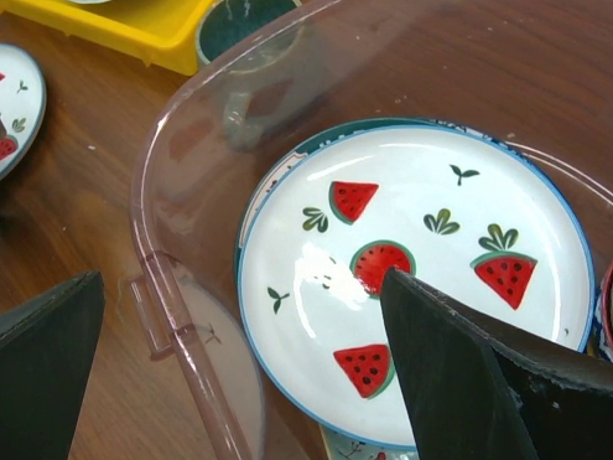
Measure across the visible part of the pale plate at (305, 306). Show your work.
True size ≈ 20.4 cm
Edges: (260, 360), (552, 187)
Apparent size = √((552 - 260)² + (360 - 187)²) = 339 px
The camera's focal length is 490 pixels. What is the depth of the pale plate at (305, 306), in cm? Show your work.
Depth = focal length · true size / apparent size = 490 · 20.4 / 339 = 29.5 cm
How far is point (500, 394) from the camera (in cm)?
8.0
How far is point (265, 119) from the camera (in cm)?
32.8
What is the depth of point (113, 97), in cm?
51.1
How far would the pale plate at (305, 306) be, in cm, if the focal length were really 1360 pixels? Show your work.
Depth = focal length · true size / apparent size = 1360 · 20.4 / 339 = 81.8 cm
